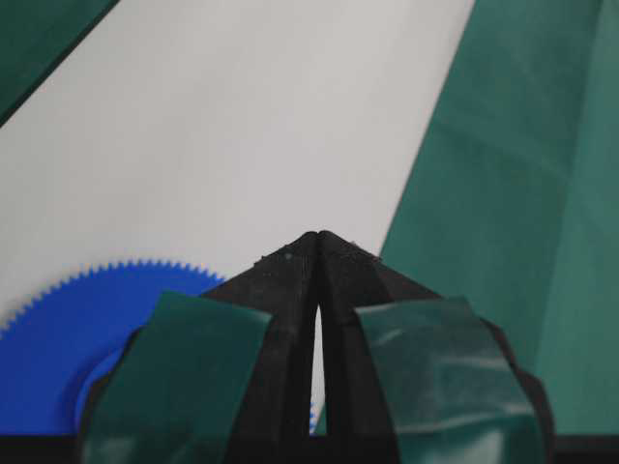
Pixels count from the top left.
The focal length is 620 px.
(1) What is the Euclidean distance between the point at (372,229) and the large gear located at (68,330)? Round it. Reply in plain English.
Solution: 19 cm
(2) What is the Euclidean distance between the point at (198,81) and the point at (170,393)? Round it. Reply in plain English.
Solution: 36 cm
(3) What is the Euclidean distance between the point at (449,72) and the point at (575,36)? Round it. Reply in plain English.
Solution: 16 cm
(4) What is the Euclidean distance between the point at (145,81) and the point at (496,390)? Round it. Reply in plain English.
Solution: 36 cm
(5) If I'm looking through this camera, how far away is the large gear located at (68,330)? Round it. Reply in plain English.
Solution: It's 28 cm away.
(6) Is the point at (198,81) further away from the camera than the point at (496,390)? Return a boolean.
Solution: True
